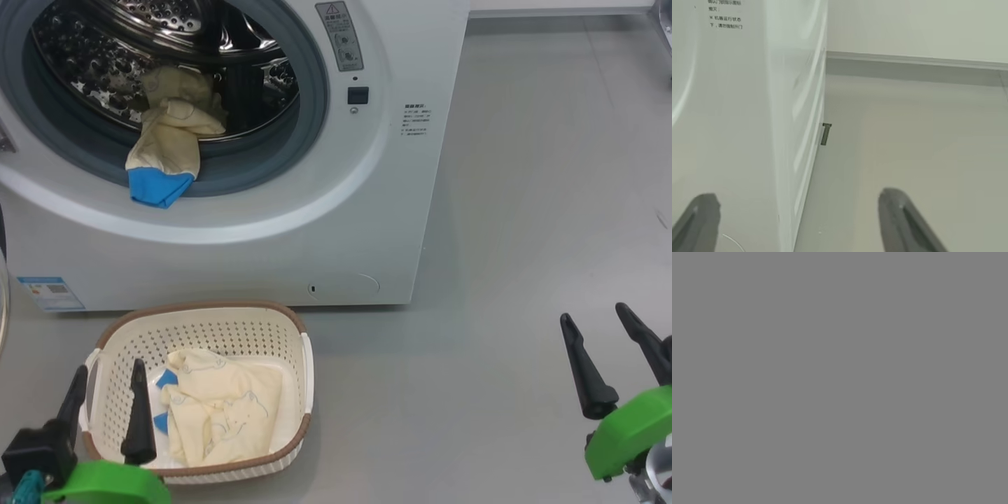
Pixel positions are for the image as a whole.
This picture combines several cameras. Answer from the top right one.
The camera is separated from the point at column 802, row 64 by 51.4 centimetres.
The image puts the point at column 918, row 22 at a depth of 98.1 centimetres.
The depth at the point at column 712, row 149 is 42.4 centimetres.
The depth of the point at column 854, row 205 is 73.9 centimetres.
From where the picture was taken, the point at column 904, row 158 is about 85.2 centimetres away.
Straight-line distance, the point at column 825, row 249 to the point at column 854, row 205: 11.1 centimetres.
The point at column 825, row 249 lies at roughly 66.0 centimetres from the camera.
